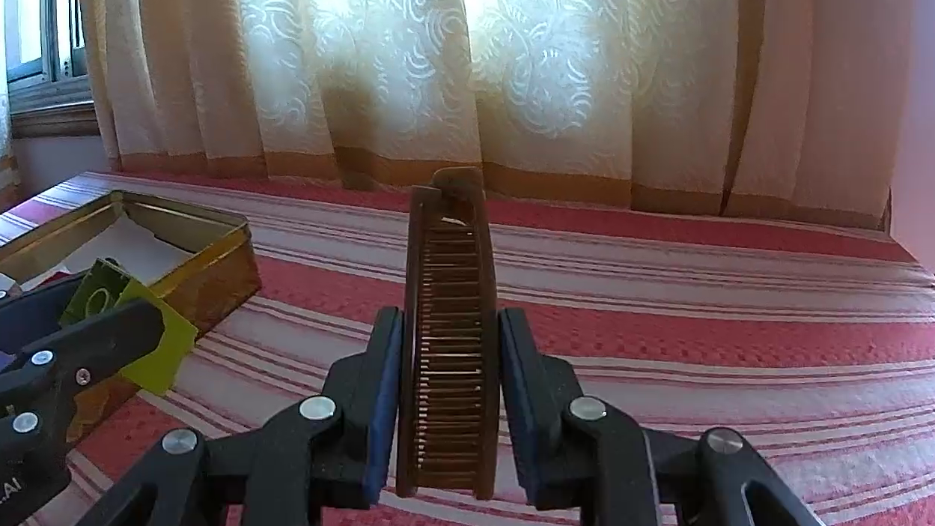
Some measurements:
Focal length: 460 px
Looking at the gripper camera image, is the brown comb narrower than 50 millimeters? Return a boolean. True
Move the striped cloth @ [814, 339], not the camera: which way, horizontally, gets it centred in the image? left
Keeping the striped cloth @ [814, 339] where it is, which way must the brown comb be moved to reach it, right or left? right
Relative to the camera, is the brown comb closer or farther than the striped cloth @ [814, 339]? closer
